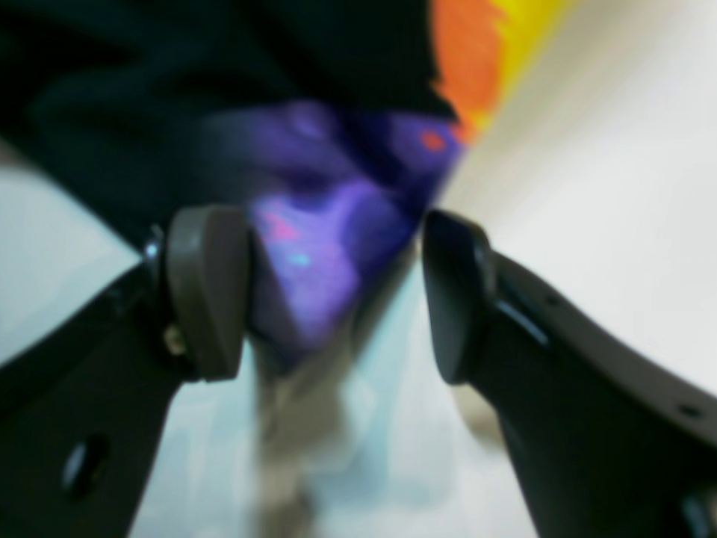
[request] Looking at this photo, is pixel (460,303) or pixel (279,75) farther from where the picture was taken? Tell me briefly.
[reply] Pixel (279,75) is farther.
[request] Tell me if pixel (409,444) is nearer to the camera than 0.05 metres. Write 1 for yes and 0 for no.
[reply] 0
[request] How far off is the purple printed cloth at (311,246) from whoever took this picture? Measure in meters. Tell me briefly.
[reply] Around 0.123 metres.
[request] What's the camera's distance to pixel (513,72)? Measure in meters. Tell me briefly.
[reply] About 0.122 metres.
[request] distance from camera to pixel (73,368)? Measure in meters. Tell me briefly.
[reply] Close to 0.060 metres.
